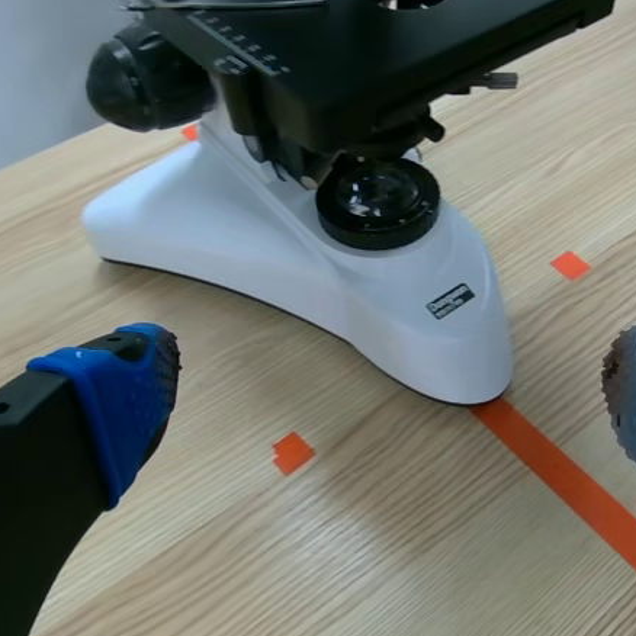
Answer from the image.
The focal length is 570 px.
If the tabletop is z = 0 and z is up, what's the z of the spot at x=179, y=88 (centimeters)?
12.4cm

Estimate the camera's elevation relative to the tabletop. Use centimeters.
27.4cm

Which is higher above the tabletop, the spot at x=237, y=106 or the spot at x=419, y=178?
The spot at x=237, y=106

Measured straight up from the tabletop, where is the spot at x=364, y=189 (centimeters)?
8.8cm

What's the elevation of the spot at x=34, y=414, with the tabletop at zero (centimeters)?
20.9cm

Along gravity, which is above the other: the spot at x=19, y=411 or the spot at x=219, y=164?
The spot at x=19, y=411

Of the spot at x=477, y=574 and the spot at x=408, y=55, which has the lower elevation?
The spot at x=477, y=574

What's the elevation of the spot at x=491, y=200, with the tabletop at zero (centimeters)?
0.0cm

